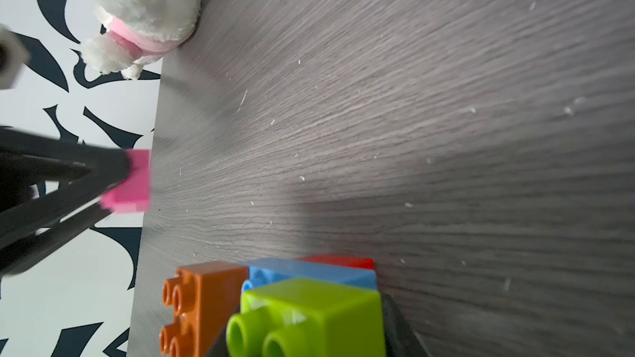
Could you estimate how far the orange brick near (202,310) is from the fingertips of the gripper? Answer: roughly 0.042 m
